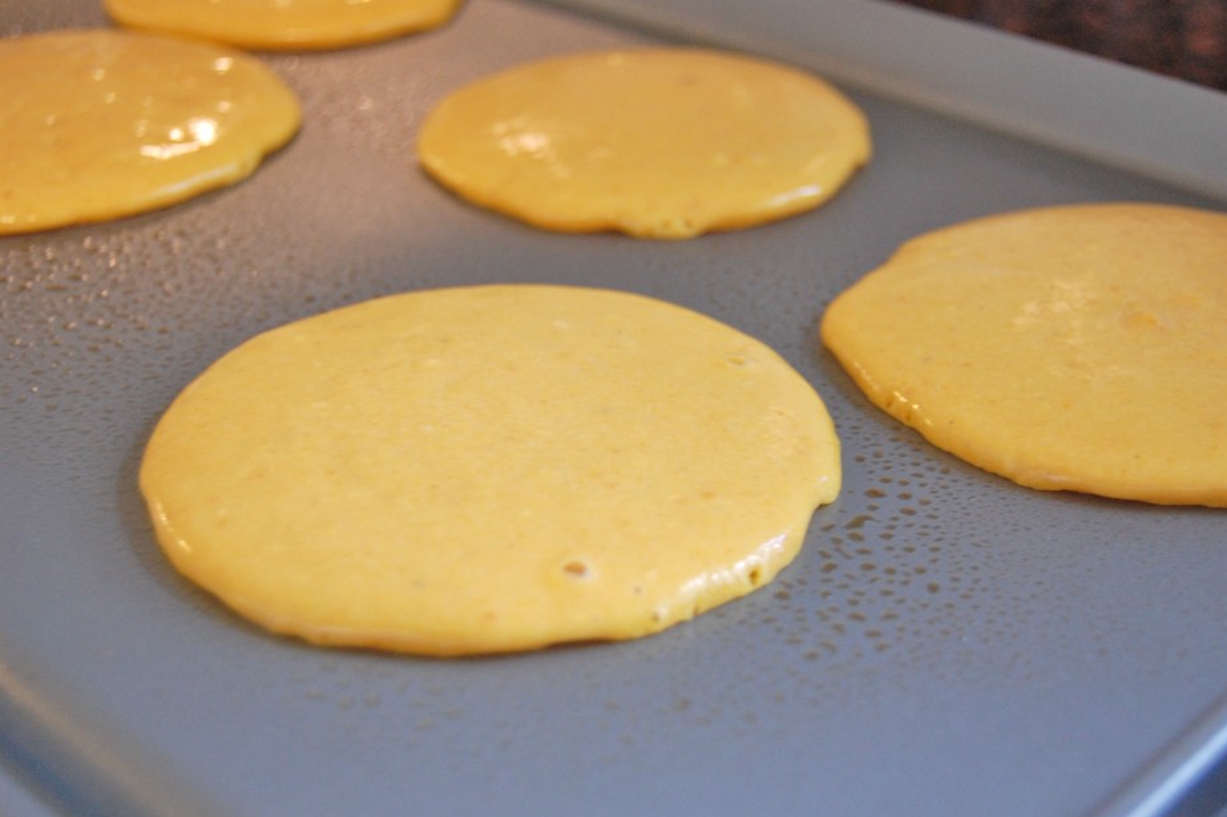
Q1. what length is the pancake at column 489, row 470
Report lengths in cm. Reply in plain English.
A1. Estimated 11.3 centimetres.

